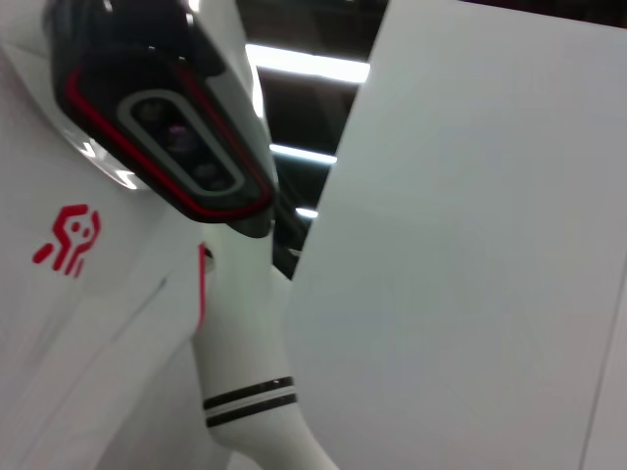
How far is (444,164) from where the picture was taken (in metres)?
0.804

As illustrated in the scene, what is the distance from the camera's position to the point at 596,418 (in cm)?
68.3

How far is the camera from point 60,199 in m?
0.227

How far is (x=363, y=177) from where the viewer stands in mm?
823

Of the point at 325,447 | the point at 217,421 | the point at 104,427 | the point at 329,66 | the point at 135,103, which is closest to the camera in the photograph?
the point at 135,103

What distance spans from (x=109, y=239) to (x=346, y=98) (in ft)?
12.403

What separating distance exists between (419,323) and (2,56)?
625 millimetres

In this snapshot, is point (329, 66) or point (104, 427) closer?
point (104, 427)

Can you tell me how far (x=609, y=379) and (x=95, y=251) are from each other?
0.632 m

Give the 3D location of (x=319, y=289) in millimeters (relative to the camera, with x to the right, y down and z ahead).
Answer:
(-1, 71, 793)

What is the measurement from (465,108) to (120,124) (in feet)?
2.218

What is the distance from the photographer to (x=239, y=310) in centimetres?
46.4

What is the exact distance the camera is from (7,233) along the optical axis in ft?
0.679

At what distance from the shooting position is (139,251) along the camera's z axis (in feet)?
0.968

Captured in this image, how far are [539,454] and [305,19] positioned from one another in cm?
326.2

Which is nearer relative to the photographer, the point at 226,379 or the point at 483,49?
the point at 226,379

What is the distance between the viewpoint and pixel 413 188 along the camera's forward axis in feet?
2.637

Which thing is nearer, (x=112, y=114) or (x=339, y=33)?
(x=112, y=114)

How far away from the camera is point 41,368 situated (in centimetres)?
24.7

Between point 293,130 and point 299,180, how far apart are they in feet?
1.622

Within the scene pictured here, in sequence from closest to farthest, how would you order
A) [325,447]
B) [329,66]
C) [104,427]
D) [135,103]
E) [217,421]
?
[135,103]
[104,427]
[217,421]
[325,447]
[329,66]

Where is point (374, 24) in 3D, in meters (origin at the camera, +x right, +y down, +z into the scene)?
(0.310, -1.205, 3.395)

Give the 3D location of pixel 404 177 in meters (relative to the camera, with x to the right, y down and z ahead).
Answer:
(0.115, -0.081, 0.811)
